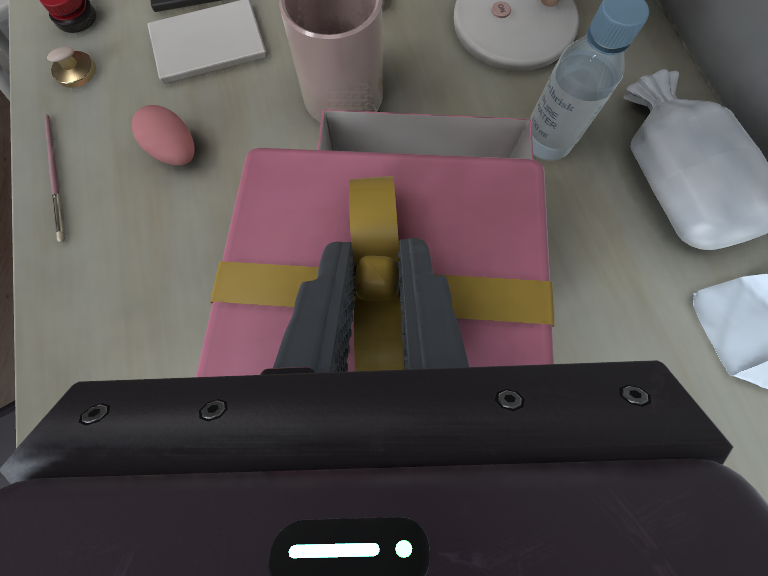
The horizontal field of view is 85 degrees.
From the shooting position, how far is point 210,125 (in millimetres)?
374

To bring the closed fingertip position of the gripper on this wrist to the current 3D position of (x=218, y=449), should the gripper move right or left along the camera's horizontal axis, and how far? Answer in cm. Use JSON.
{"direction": "left", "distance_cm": 2.3}

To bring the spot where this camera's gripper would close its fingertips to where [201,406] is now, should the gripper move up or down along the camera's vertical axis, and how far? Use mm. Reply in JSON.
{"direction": "down", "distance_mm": 30}

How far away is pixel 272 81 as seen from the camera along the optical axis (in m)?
0.388

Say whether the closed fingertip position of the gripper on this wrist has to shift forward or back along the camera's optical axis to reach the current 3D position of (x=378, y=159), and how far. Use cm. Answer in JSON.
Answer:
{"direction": "forward", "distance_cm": 3.0}

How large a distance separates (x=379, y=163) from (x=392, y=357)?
0.315ft

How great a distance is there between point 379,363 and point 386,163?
9.7cm

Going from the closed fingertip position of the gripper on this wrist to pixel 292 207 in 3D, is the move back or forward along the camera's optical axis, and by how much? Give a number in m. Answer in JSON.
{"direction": "forward", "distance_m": 0.024}

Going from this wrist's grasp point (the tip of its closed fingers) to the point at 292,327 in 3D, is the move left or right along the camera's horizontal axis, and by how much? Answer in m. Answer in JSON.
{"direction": "left", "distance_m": 0.022}

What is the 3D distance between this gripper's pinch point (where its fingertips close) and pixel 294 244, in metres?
0.041

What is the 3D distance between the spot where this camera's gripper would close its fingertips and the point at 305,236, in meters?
0.039

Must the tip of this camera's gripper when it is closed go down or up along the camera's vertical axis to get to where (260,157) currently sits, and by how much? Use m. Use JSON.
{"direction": "up", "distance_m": 0.052}

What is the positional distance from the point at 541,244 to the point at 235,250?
0.429ft

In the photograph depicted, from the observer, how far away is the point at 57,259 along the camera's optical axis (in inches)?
13.29

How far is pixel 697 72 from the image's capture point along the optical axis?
1.278 ft

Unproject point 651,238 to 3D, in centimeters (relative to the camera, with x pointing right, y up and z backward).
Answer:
(21.9, 4.0, -34.2)

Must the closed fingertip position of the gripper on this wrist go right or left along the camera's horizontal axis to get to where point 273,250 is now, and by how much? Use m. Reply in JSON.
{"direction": "left", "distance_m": 0.045}

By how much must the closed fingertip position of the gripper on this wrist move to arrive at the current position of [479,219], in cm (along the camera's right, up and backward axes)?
(4.4, 2.0, -1.8)

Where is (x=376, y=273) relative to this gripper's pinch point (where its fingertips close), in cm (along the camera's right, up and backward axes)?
(0.0, -0.5, 1.3)

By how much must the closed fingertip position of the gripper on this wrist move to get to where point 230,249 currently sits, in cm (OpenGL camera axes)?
(-6.4, 0.7, -1.7)
